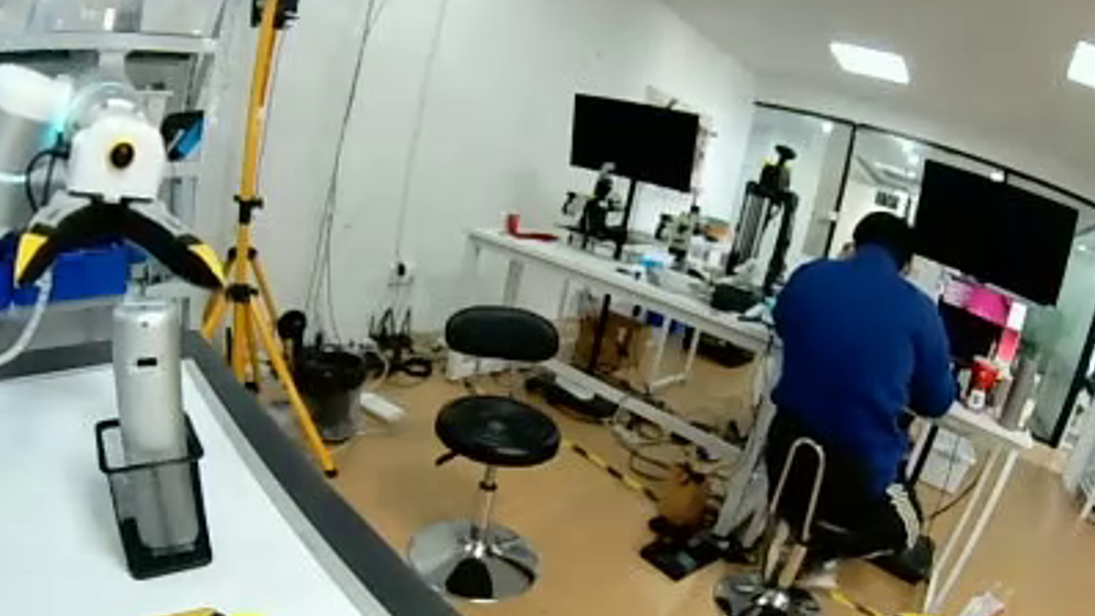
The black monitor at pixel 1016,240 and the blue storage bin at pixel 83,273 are 298.8 cm apart.
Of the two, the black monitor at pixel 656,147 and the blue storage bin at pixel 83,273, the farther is the black monitor.
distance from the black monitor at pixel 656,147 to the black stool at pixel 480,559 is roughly 182.2 cm
